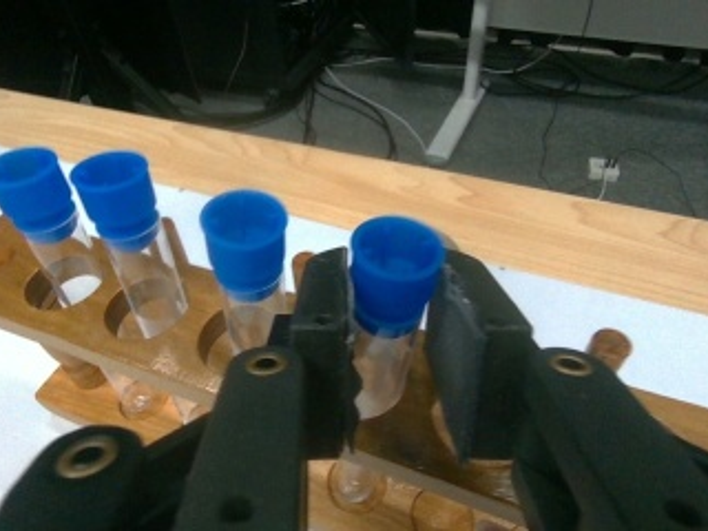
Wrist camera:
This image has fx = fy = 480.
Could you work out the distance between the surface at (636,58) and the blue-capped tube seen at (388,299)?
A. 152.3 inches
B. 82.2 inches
B
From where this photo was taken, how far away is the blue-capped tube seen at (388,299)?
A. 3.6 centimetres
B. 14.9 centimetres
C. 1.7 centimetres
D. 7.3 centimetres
D
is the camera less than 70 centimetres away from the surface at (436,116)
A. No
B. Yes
A
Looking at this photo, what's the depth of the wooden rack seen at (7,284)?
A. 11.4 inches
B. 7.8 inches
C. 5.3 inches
C
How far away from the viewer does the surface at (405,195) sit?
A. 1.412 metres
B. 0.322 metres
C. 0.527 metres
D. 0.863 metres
B
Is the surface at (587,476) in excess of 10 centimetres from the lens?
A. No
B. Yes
A
